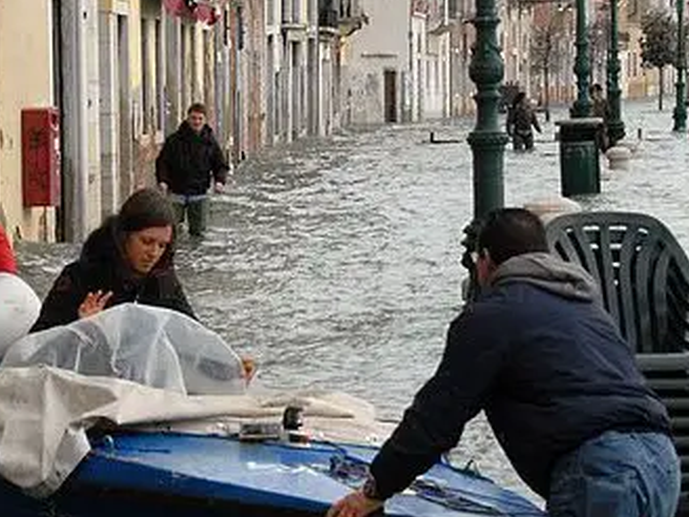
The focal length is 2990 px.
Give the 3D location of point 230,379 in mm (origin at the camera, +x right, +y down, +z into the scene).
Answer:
(-343, 362, 8947)

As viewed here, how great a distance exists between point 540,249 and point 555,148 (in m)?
52.2

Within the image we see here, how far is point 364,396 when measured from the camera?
48.4 feet

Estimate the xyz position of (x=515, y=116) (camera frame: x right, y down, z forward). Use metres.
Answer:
(3.39, -2.81, 59.24)

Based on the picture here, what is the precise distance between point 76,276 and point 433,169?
38201 mm

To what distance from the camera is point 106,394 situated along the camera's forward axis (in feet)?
27.8

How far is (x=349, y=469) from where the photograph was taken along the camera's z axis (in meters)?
8.17

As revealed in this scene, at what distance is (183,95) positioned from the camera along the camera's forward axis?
39.6 metres

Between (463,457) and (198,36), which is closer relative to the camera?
(463,457)

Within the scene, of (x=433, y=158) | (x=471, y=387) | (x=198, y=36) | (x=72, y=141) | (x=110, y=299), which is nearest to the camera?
(x=471, y=387)

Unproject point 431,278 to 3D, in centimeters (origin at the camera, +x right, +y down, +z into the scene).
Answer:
(68, 15, 2317)

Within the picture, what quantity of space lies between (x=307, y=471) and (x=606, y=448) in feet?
3.69

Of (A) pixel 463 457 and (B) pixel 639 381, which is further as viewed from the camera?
(A) pixel 463 457

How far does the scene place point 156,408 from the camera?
846 centimetres

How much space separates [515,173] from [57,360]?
3840 centimetres

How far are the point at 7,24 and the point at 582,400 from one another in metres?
17.8

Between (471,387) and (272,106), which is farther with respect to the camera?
(272,106)

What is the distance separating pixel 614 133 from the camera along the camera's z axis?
48.1m

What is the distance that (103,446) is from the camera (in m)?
8.36

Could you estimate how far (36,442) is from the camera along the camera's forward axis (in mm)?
8414

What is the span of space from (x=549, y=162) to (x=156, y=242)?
141ft

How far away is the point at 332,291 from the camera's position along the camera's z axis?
21.8m

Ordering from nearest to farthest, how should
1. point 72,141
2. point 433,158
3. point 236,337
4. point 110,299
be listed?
point 110,299
point 236,337
point 72,141
point 433,158
